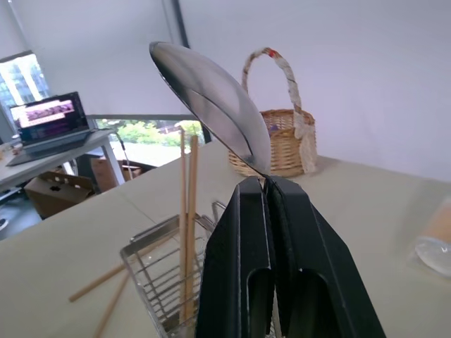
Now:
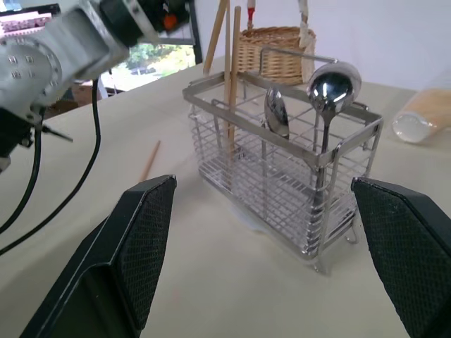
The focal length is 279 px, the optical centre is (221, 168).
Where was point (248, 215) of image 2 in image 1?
out of view
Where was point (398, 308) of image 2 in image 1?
on the gripper
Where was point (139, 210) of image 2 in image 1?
on the gripper
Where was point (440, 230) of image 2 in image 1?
on the gripper
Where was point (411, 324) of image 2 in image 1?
on the gripper
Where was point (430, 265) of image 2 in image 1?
on the gripper
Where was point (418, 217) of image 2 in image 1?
on the gripper
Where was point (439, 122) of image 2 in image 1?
out of view
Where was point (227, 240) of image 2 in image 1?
out of view
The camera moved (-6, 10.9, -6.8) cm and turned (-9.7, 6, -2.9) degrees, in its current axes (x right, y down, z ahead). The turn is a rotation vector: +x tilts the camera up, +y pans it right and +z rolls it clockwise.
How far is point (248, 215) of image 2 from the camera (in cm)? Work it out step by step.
Match in image 1: out of view, so can't triangulate
Depth by eye ≈ 34.5 cm
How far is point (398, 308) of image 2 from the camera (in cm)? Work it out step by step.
Match in image 1: it moves with the camera, so can't triangulate
Depth by eye ≈ 7.3 cm
